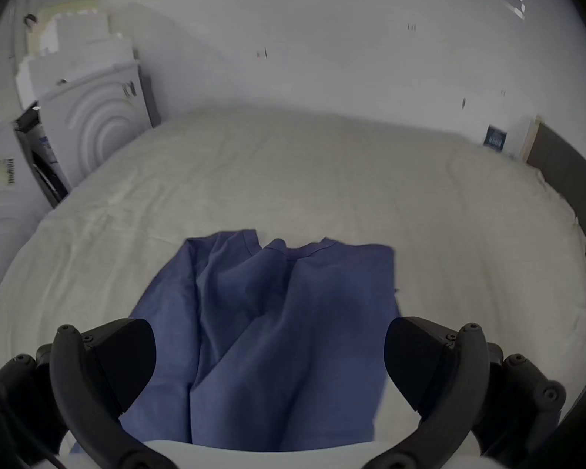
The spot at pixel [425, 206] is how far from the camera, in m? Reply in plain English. Along the camera's viewing axis, the spot at pixel [425, 206] is 0.36 metres out.
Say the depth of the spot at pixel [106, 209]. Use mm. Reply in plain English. Relative to the camera, the spot at pixel [106, 209] sits at a depth of 320 millimetres.
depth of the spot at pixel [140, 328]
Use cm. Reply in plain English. Measured from the camera, the spot at pixel [140, 328] is 7 centimetres away.
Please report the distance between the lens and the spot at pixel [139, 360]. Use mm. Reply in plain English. Along the camera's viewing axis, the spot at pixel [139, 360] is 60 millimetres out.
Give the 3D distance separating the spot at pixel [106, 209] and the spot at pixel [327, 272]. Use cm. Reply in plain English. The spot at pixel [106, 209] and the spot at pixel [327, 272] sit about 45 centimetres from each other.
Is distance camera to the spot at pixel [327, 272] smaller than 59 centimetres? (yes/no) Yes.
